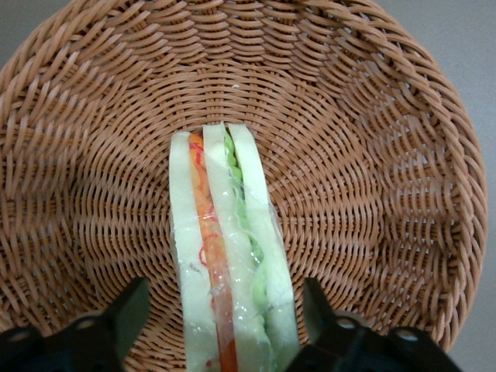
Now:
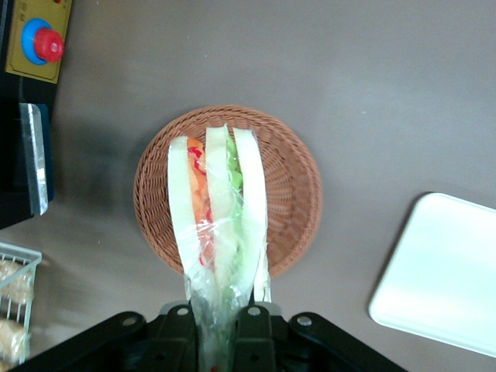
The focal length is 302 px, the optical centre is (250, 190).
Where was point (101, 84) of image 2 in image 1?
out of view
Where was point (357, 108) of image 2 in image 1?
out of view
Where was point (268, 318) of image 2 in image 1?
on the gripper
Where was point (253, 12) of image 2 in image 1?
out of view
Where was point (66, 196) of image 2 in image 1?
out of view
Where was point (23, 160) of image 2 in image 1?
out of view
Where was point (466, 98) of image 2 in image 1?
out of view
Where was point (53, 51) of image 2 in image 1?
out of view
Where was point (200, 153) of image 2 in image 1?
moved
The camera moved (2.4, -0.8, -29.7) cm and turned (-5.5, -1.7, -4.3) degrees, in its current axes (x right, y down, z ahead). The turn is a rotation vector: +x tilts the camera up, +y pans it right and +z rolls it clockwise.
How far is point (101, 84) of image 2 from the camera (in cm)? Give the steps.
Match in image 1: out of view, so can't triangulate
Estimated depth ≈ 48.2 cm
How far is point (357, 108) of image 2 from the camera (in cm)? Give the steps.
Match in image 1: out of view, so can't triangulate
Estimated depth ≈ 47.9 cm
